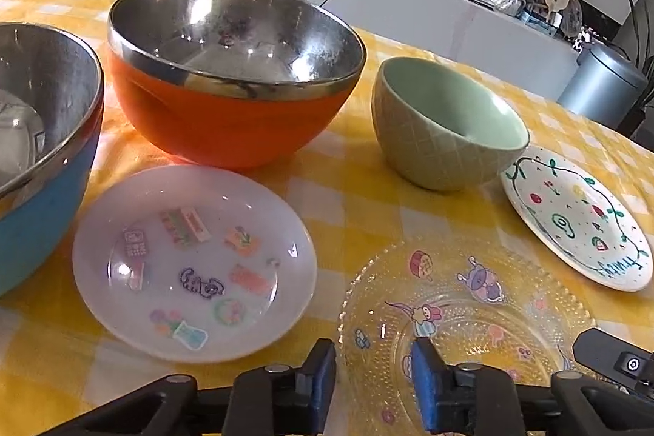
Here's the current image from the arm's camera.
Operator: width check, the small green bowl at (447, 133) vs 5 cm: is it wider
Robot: Yes.
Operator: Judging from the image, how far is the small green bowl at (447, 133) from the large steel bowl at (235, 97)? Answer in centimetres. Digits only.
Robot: 10.1
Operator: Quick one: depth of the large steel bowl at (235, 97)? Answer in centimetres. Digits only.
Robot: 14.9
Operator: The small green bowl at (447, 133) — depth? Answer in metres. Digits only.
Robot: 0.206
